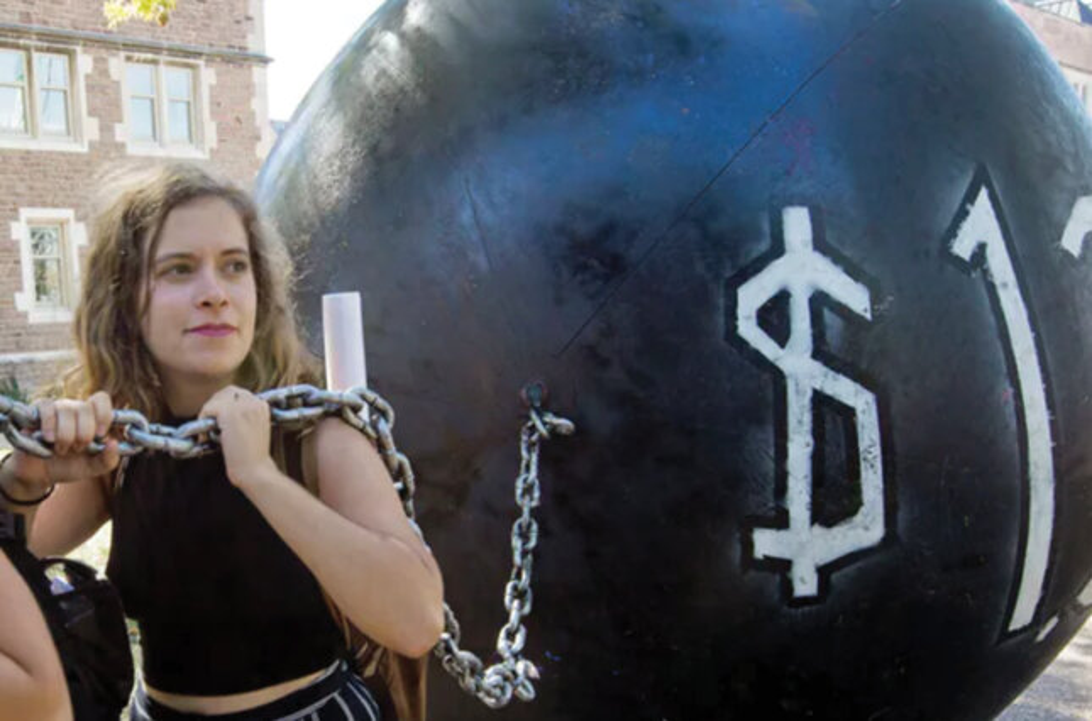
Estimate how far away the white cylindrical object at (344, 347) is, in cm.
191.8
